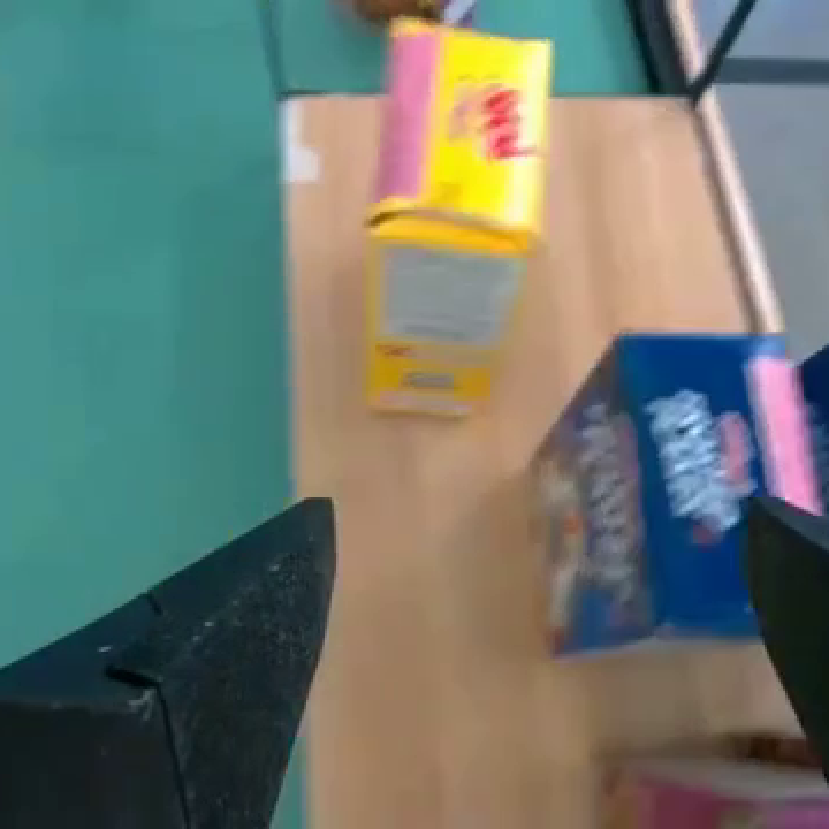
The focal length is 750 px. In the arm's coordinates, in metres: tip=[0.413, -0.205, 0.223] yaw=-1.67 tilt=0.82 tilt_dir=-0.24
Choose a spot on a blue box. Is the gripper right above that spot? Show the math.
Blue box: at (641, 498)
Spot straight below the gripper: (436, 689)
Offset right in the image ≈ 0.036 m
Offset up in the image ≈ 0.031 m
Image right, in the arm's axes = (cos(yaw), sin(yaw)) = (cos(-1.67), sin(-1.67)) = (-0.099, -0.995)
Image up, in the arm's axes = (-sin(yaw), cos(yaw)) = (0.995, -0.099)
Move = offset right × image right + offset up × image up = 0.036 × (-0.099, -0.995) + 0.031 × (0.995, -0.099) = (0.027, -0.039) m
Target = tip + move = (0.413, -0.205) + (0.027, -0.039) = (0.440, -0.244) m
Distance to move = √(0.027² + (-0.039)²) = 0.047 m
Lined up (within 0.02 m)? 0.047 ≥ 0.02, so no
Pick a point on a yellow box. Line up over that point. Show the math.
Yellow box: at (454, 219)
Spot straight below the gripper: (436, 689)
Offset right in the image ≈ -0.014 m (measured parallel to the ground, though from here the point appears right of the landing spot)
Offset up in the image ≈ 0.096 m
Image right, in the arm's axes = (cos(yaw), sin(yaw)) = (cos(-1.67), sin(-1.67)) = (-0.099, -0.995)
Image up, in the arm's axes = (-sin(yaw), cos(yaw)) = (0.995, -0.099)
Move = offset right × image right + offset up × image up = -0.014 × (-0.099, -0.995) + 0.096 × (0.995, -0.099) = (0.097, 0.004) m
Target = tip + move = (0.413, -0.205) + (0.097, 0.004) = (0.510, -0.201) m
Distance to move = √(0.097² + 0.004²) = 0.097 m
Already lined up (within 0.02 m)? 0.097 ≥ 0.02, so no
